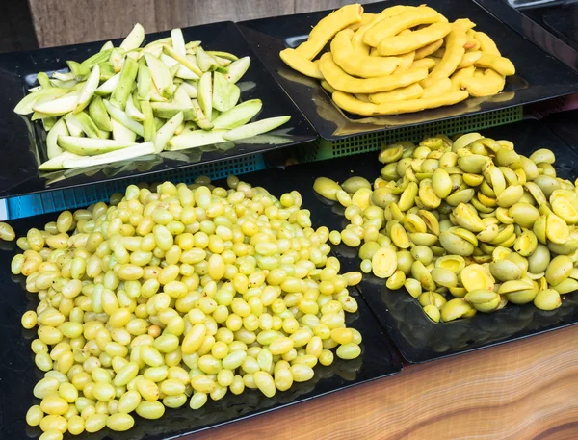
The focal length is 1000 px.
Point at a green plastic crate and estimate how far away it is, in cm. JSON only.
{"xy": [406, 135], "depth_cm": 134.6}
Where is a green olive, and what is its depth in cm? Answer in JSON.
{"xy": [505, 271], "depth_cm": 111.4}
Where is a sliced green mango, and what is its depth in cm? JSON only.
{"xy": [111, 156], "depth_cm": 119.4}
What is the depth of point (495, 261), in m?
1.132
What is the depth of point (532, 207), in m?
1.141
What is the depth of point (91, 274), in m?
1.083
